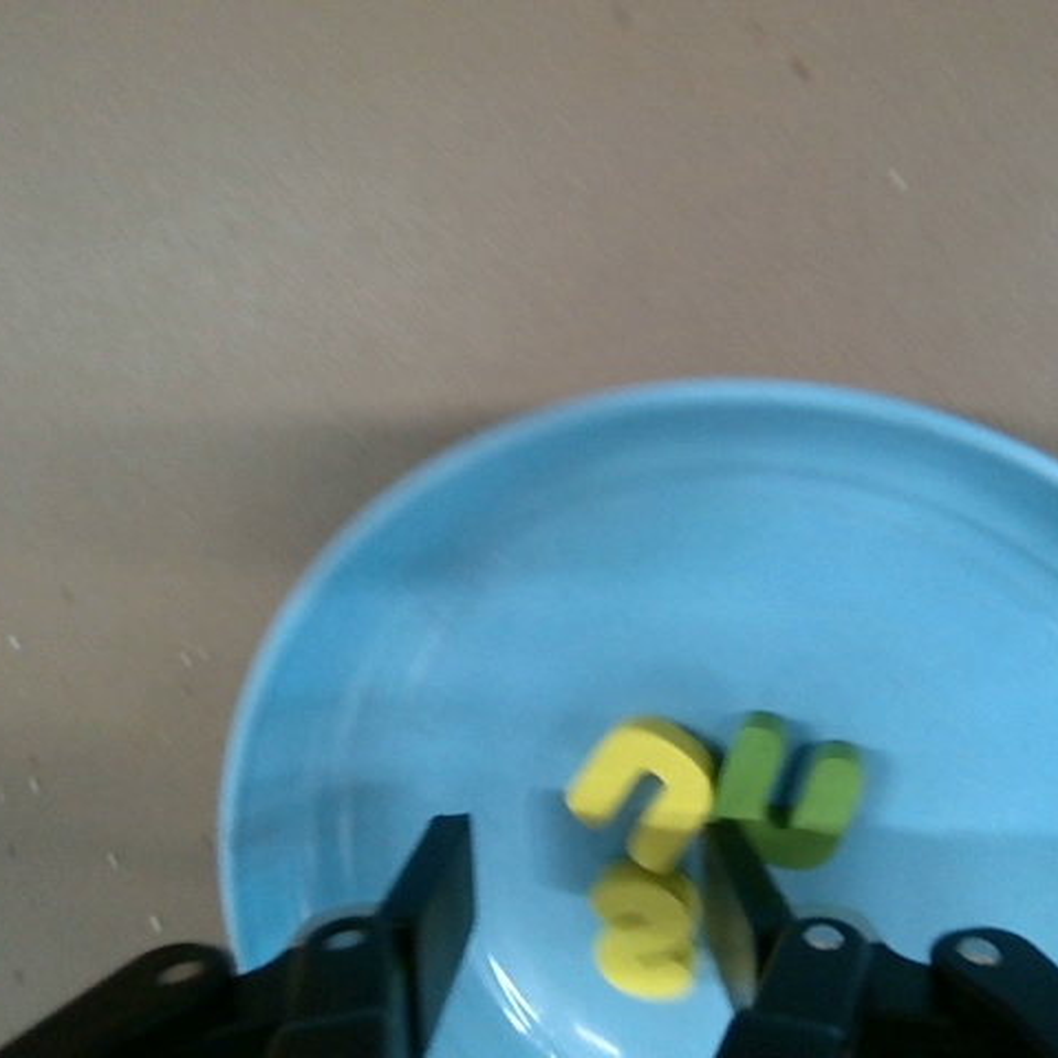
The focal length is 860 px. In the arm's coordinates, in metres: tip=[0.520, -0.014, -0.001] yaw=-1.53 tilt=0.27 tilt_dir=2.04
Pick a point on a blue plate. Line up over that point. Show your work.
Blue plate: at (924, 574)
Spot straight below the gripper: (597, 851)
Gap right in the picture ≈ 0.058 m
Gap up in the picture ≈ 0.060 m
Picture right, in the arm's axes = (cos(yaw), sin(yaw)) = (cos(-1.53), sin(-1.53)) = (0.041, -0.999)
Picture up, in the arm's axes = (-sin(yaw), cos(yaw)) = (0.999, 0.041)
Move = gap right × picture right + gap up × picture up = 0.058 × (0.041, -0.999) + 0.060 × (0.999, 0.041) = (0.062, -0.055) m
Target = tip + move = (0.520, -0.014) + (0.062, -0.055) = (0.582, -0.069) m
Length of the move = √(0.062² + (-0.055)²) = 0.083 m
Already lined up (within 0.02 m)? 0.083 ≥ 0.02, so no
